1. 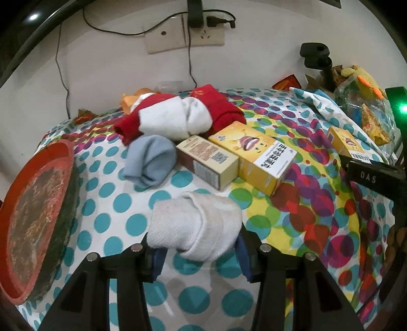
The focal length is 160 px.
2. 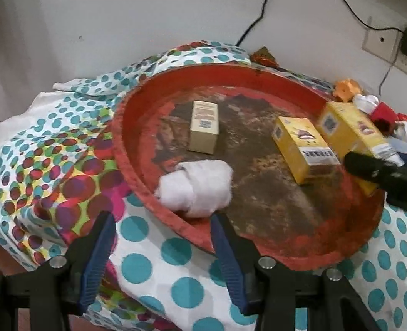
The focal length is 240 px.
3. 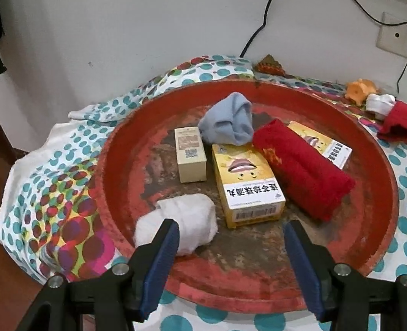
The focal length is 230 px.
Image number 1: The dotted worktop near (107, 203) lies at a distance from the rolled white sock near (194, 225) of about 13.0 centimeters.
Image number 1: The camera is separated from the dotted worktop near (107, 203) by 15.6 centimeters.
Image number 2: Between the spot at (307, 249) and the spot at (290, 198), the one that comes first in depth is the spot at (307, 249).
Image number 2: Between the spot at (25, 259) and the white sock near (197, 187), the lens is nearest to the white sock near (197, 187).
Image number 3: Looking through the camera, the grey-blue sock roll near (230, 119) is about 21.5 centimeters away.
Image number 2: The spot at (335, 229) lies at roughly 21.2 centimeters from the camera.
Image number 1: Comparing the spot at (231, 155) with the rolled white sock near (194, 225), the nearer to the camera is the rolled white sock near (194, 225).
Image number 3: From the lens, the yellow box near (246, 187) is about 20.2 centimeters away.
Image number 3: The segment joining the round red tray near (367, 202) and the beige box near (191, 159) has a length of 20.3 centimeters.
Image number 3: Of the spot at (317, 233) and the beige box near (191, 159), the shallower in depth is the spot at (317, 233).
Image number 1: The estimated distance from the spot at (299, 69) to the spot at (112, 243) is 52.7 centimeters.
